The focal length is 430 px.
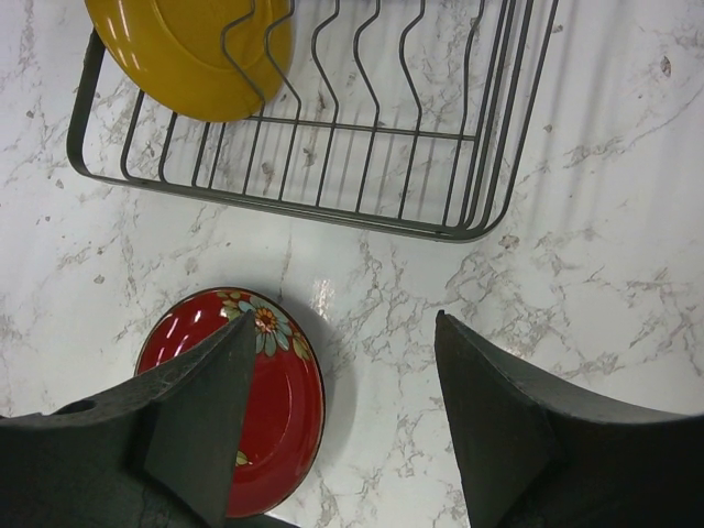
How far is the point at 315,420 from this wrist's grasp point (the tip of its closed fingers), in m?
0.151

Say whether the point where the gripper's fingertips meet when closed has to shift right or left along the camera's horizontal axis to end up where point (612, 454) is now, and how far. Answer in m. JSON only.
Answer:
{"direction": "right", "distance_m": 0.033}

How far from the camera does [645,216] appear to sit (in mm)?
272

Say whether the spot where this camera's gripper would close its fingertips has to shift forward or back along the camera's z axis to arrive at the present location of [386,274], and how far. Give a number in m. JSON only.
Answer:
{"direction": "forward", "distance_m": 0.161}

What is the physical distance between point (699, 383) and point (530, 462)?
25.9 cm

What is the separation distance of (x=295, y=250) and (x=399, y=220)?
8.3 centimetres

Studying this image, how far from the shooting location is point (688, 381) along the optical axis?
0.257m

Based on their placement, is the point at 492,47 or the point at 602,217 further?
the point at 492,47

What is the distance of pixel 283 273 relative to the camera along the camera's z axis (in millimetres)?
330

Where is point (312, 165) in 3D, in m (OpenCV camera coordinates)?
(-0.029, -0.077, 0.333)

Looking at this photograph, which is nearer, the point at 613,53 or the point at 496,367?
the point at 496,367

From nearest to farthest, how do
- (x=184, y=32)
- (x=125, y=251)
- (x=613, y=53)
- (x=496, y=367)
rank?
(x=496, y=367), (x=184, y=32), (x=613, y=53), (x=125, y=251)

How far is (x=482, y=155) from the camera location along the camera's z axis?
0.299 m

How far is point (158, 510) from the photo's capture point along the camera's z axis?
74mm

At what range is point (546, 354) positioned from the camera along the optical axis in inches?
10.94

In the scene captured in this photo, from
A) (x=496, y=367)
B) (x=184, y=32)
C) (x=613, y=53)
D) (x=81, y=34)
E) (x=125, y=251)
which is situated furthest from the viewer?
(x=81, y=34)

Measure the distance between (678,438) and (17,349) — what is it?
48.7 centimetres

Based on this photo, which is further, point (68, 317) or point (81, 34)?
point (81, 34)

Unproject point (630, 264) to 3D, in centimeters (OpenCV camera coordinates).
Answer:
(17.9, 0.0, 27.1)

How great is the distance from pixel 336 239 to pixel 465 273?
0.319 feet

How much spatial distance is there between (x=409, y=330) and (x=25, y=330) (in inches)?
13.76

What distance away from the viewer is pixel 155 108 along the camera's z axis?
0.378 m

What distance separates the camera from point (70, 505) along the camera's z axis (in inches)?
2.19

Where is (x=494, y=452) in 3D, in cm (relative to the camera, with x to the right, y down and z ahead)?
(3.0, 3.9, 8.9)

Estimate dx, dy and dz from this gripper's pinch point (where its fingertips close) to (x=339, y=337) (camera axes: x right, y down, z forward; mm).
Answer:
(-6, 32, 165)

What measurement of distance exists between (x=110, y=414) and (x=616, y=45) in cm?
35.4

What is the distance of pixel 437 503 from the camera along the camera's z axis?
28.5 cm
